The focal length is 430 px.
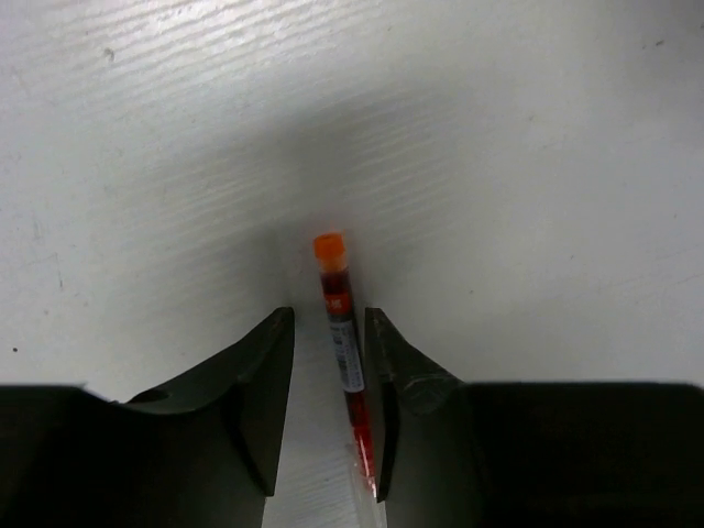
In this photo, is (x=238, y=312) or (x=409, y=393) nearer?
(x=409, y=393)

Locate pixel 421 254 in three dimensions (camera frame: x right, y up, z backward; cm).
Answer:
(2.7, 0.5, -14.8)

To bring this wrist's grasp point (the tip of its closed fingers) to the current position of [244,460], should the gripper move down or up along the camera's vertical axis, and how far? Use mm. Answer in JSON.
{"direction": "down", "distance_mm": 19}

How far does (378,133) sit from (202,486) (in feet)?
0.341

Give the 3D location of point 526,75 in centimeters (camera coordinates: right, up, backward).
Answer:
(5.5, 5.8, -12.9)

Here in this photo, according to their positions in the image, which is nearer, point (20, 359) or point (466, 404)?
point (466, 404)

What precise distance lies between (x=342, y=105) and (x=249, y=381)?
0.083m

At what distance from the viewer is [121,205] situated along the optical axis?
0.128 m

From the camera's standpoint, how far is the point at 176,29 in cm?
11.3

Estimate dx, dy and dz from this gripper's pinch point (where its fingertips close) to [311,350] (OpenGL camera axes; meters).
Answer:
(-0.006, -0.013, -0.007)

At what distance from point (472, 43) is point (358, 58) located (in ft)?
0.111

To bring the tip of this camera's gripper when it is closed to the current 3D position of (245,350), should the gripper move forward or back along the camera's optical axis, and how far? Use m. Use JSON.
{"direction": "back", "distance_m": 0.049}

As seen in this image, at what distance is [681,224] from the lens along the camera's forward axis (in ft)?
0.517

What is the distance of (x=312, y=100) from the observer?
0.124 meters

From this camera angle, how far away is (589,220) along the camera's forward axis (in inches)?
5.97

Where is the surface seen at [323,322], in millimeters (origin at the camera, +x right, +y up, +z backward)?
(-7, -19, -153)

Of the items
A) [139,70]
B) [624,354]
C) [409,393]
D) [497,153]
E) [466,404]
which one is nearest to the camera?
[466,404]

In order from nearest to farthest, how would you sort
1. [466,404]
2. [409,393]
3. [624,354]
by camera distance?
[466,404], [409,393], [624,354]

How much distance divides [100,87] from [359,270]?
3.62 inches

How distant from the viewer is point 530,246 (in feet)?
0.501

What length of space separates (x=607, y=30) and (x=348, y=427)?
0.162 meters

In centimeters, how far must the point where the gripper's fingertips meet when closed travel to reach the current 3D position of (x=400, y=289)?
2.7

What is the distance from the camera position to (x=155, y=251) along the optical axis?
0.135 m

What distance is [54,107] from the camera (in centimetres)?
11.6

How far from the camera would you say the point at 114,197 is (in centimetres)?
12.7

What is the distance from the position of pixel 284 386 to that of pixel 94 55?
10.2 centimetres

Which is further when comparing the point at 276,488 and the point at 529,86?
the point at 276,488
